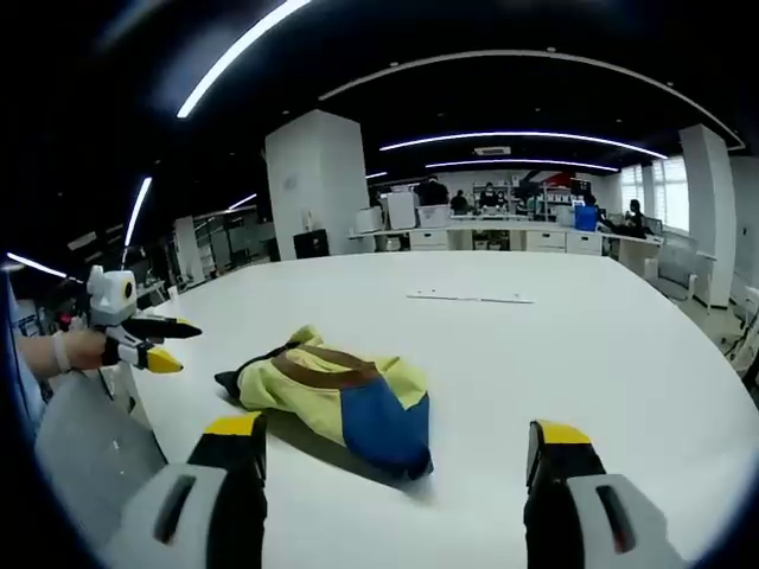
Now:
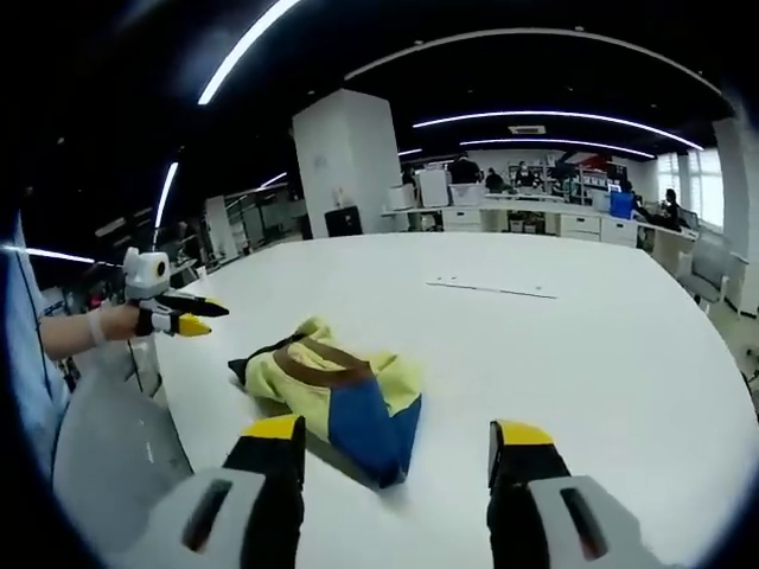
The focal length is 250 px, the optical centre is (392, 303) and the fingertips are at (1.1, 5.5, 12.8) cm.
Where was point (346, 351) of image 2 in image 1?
[349, 353]
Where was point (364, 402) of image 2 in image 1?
[375, 400]
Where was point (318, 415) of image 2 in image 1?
[329, 416]
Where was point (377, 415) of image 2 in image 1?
[391, 411]
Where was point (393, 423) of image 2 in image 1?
[409, 417]
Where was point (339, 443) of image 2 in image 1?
[354, 442]
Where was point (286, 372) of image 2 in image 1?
[289, 377]
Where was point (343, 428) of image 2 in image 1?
[357, 427]
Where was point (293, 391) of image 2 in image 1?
[298, 395]
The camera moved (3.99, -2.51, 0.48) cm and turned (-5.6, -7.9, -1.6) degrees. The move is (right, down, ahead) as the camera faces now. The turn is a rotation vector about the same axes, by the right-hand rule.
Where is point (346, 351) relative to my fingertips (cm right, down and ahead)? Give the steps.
Match in image 1: (349, 353)
Lens distortion: small
Corrected for the turn = (349, 353) rotated by (5.6, 7.9, 1.6) degrees = (383, 327)
Shift in x = 383 - 346 = 37 px
Pixels from centre = 383 - 392 = -9 px
Depth = (focal length * move right - pixels from centre * move ahead) / shift = (250 * 3.99 - (-9) * 0.48) / 37 = (997.5 - (-4.32)) / 37 = 1001.82 / 37 = 27.1 cm
Right of the camera = (x - centre x) * depth / focal length = (346 - 392) * 27.1 / 250 = -5.0 cm
Down from the camera = (y - centre y) * depth / focal length = (351 - 303) * 27.1 / 250 = 5.2 cm
From the fingertips = (right, down, depth) - fingertips = (-5.0, 5.2, 27.1) - (1.1, 5.5, 12.8) = (-6.1, -0.3, 14.3) cm
Between the fingers? no
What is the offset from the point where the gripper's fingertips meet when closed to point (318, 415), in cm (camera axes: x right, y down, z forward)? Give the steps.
Match in image 1: (329, 416)
Lens distortion: small
Corrected for the turn = (329, 416) rotated by (5.6, 7.9, 1.6) degrees = (364, 384)
Shift in x = 364 - 318 = 46 px
Pixels from centre = 364 - 392 = -28 px
Depth = (focal length * move right - pixels from centre * move ahead) / shift = (250 * 3.99 - (-28) * 0.48) / 46 = (997.5 - (-13.44)) / 46 = 1010.94 / 46 = 22.0 cm
Right of the camera ~ -7.3 cm
Down from the camera ~ 11.0 cm
From the fingertips = (right, down, depth) - fingertips = (-7.3, 11.0, 22.0) - (1.1, 5.5, 12.8) = (-8.4, 5.5, 9.2) cm
Between the fingers? no
